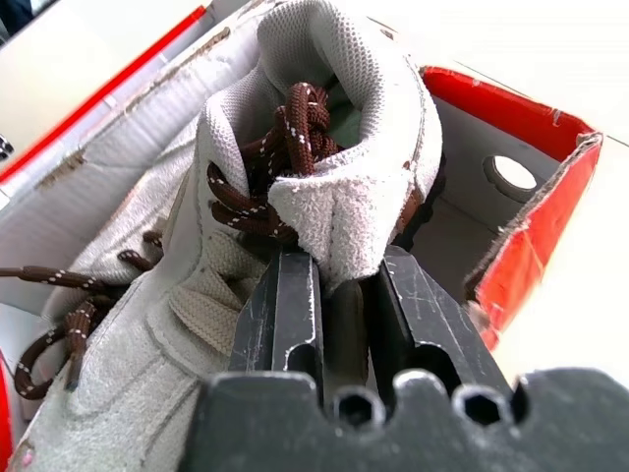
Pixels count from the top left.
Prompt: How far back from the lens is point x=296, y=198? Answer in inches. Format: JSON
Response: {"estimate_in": 2.8}

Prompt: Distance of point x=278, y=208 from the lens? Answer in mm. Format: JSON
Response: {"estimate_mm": 75}

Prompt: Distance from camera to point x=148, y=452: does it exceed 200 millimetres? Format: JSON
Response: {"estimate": false}

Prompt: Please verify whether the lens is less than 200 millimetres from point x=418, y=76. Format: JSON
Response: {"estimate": true}

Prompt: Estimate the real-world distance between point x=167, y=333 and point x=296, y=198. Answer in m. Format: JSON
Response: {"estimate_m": 0.058}

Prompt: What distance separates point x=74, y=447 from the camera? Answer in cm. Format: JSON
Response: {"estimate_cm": 9.2}

